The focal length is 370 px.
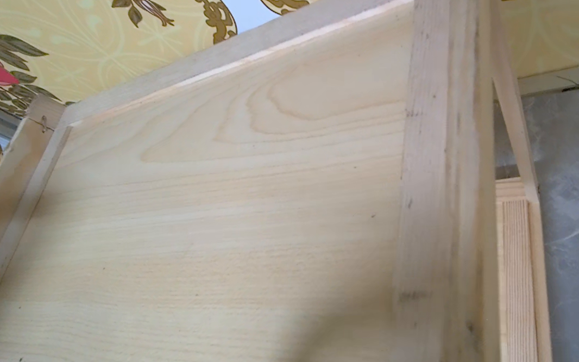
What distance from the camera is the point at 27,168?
0.954 ft

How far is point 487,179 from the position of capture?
0.084 m

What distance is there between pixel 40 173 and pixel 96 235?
0.103 metres

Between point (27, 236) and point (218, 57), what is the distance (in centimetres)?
16.1

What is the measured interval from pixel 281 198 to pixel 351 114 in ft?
0.128

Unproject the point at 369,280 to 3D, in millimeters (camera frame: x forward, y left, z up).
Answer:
(104, -24, -27)

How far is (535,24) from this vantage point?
291 millimetres

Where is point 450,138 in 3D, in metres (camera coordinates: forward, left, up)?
(0.094, -0.044, 0.011)

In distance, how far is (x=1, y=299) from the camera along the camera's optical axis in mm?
246

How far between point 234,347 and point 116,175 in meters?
0.138

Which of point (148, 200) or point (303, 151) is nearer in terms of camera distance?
point (303, 151)

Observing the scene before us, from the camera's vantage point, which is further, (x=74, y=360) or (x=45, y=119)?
(x=45, y=119)

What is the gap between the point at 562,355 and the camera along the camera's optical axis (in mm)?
218

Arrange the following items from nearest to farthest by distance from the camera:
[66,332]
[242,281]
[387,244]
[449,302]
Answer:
[449,302], [387,244], [242,281], [66,332]

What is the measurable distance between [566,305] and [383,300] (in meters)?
0.228

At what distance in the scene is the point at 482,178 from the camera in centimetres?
8.3

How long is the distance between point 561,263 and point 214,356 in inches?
10.22

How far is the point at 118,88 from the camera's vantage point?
0.877 ft

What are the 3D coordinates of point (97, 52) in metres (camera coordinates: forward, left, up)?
(0.509, 0.217, 0.139)

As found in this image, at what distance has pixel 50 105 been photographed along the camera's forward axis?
1.013 ft

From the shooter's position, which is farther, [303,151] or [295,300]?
[303,151]

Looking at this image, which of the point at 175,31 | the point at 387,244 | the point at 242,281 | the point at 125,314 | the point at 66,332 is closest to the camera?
the point at 387,244

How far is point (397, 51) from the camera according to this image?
0.441 ft
